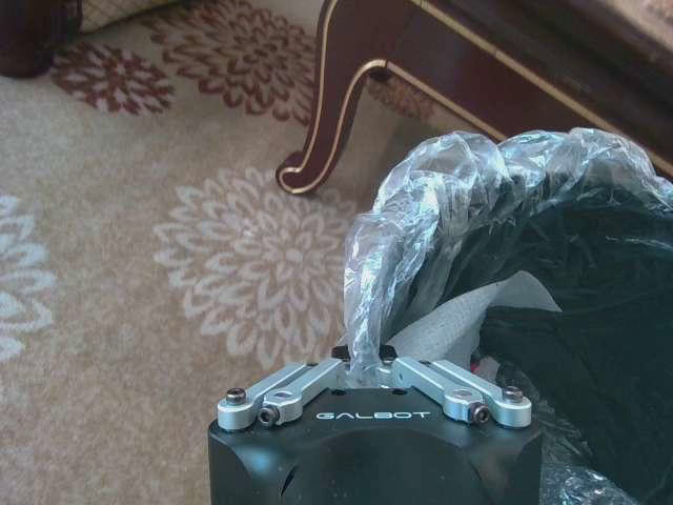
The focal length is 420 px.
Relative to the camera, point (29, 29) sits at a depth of 25.7 in.
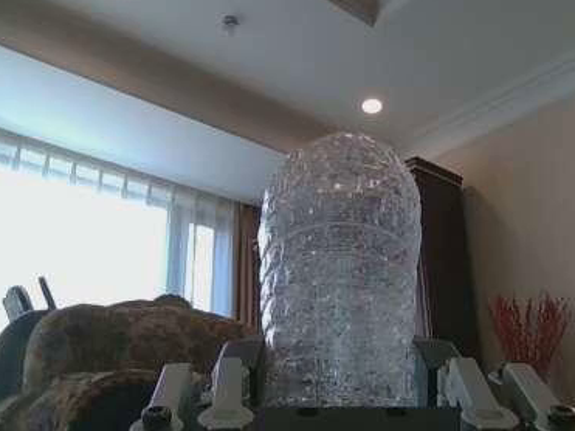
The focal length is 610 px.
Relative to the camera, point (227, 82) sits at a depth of 133.3 in.
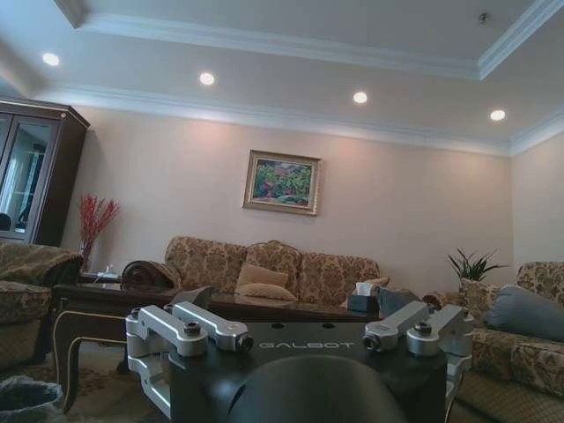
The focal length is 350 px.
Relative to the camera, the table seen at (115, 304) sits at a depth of 53.1 in.
